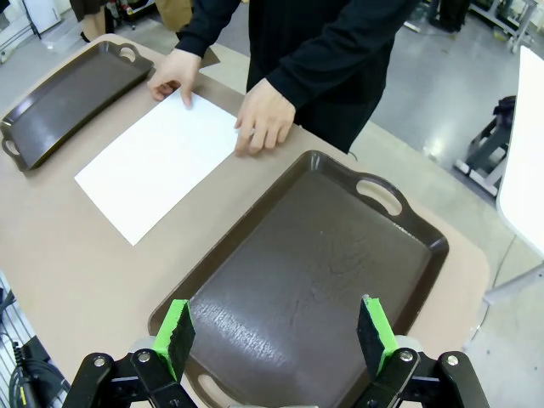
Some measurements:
(1) Range to point [428, 103] in centimeters? No need to be exact. Leave out the unit.
Solution: 204
(2) Need depth of point [205, 226] from the camera. I need it in centimeters. No need to be exact. Leave out the unit.
Solution: 48
(3) From this vantage point, how far off is point [208, 206] in centimeters? No need to be exact. Leave out the unit.
Solution: 49
(4) What's the distance between point [104, 312] and point [333, 64] in centimeters? No need to be exact. Leave out the unit.
Solution: 54
(5) Between point [208, 206] and point [439, 90], how far is it in centimeters? No need to be exact. Leave out the unit.
Solution: 243
